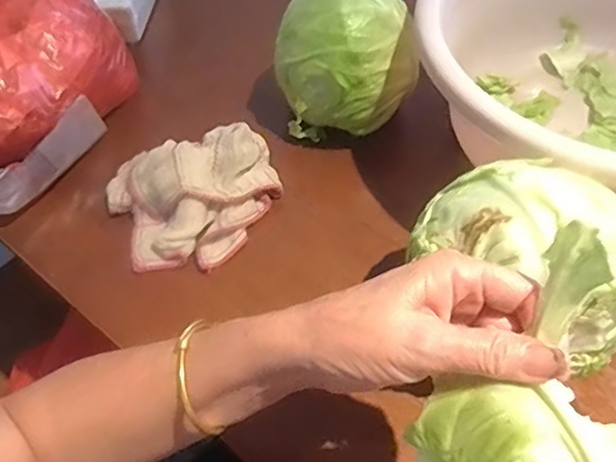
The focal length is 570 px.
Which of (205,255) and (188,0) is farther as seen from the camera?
(188,0)

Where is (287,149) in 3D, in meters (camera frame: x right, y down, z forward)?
(-0.020, -0.077, 0.558)

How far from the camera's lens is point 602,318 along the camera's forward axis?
0.334 meters

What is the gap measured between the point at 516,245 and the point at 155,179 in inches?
12.24

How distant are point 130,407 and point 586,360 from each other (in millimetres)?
279

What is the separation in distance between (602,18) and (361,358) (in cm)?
49.9

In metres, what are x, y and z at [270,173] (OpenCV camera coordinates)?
(-0.034, -0.051, 0.518)

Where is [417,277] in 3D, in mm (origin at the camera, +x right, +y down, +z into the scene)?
(50, 22, 264)

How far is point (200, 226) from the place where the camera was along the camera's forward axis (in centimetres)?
50.0

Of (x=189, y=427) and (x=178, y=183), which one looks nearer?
(x=189, y=427)

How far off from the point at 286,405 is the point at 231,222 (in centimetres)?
16.9

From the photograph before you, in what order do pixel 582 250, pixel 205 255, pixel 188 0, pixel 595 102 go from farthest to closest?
pixel 188 0 → pixel 595 102 → pixel 205 255 → pixel 582 250

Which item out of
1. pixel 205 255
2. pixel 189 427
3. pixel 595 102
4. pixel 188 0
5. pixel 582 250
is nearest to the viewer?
pixel 582 250

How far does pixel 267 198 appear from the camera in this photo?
0.518 meters

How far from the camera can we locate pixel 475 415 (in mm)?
248

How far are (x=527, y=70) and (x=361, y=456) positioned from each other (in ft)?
1.387

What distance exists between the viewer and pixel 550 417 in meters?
0.235

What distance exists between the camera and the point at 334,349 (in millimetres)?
251

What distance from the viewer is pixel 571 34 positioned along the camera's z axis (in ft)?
2.002

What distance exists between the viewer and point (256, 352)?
0.273 m

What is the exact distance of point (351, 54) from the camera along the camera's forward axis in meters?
0.489

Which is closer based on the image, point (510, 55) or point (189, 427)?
point (189, 427)

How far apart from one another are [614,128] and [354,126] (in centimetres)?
23.5
